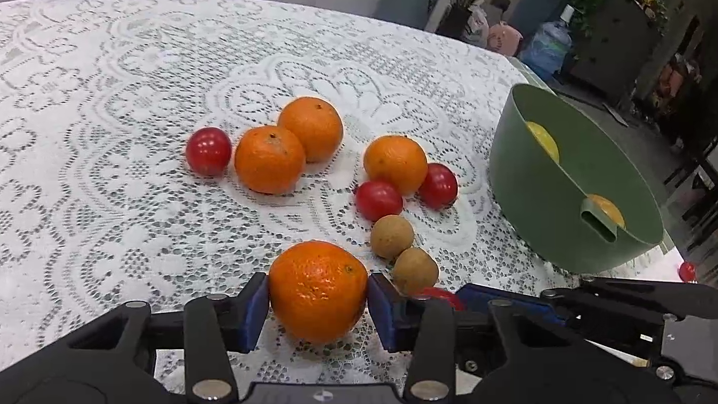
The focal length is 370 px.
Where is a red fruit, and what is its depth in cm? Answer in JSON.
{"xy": [208, 150], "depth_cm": 21.9}
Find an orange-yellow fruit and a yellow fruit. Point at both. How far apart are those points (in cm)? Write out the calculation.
Orange-yellow fruit: at (315, 282), depth ~ 14.3 cm
Yellow fruit: at (393, 233), depth ~ 21.6 cm
Difference across the image ~ 4.6 cm
Depth difference = 21.6 - 14.3 = 7.3 cm
Distance = sqrt(difference across the image**2 + depth difference**2) = sqrt(4.6**2 + 7.3**2) = 8.6 cm
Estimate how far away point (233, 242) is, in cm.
20.6
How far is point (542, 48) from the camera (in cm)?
207.8
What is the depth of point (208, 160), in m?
0.22
